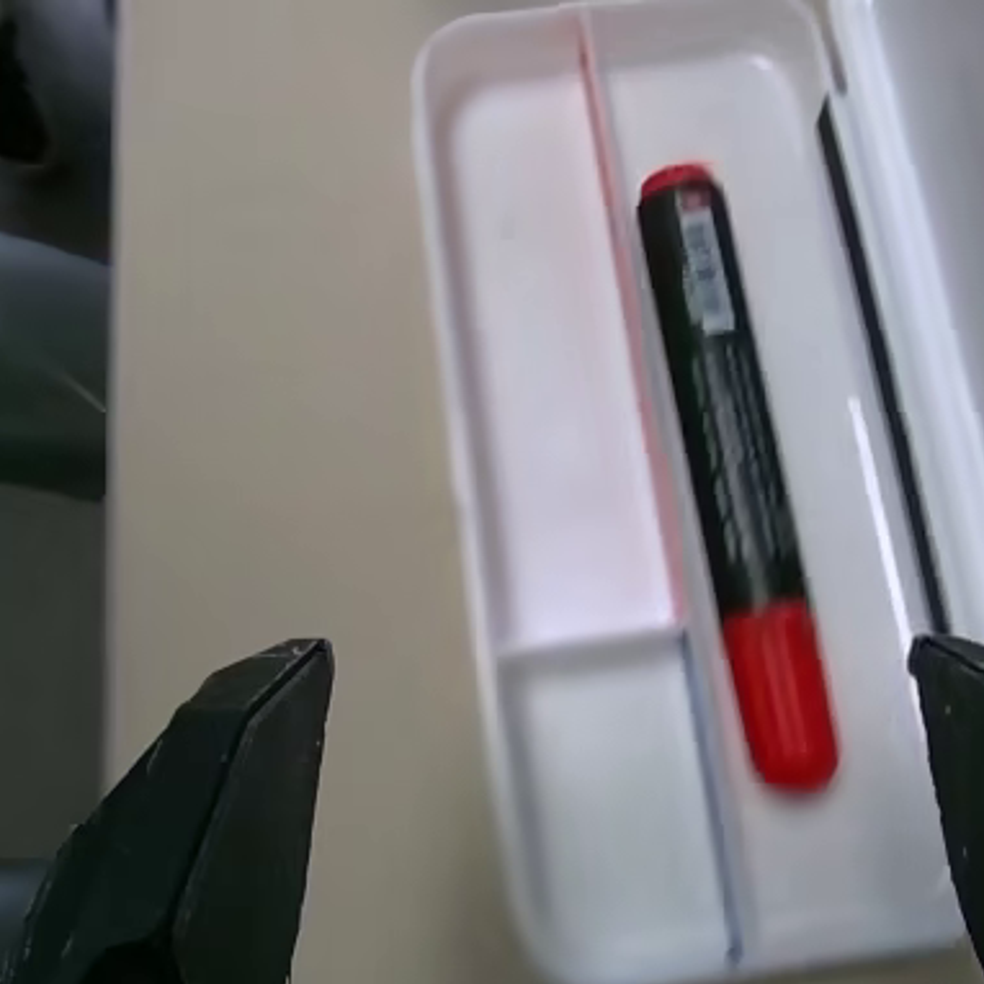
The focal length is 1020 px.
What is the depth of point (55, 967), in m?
0.07
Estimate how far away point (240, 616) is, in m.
0.20
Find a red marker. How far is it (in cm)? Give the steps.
Position in the image: (756, 573)
Endpoints: (672, 169), (802, 792)
Apparent size = √((802 - 672)² + (792 - 169)²) = 636 px
Real size ≈ 12.1 cm
Distance = focal length · real size / apparent size = 1020 · 12.1 / 636 = 19.4 cm
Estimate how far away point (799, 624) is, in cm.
17.9
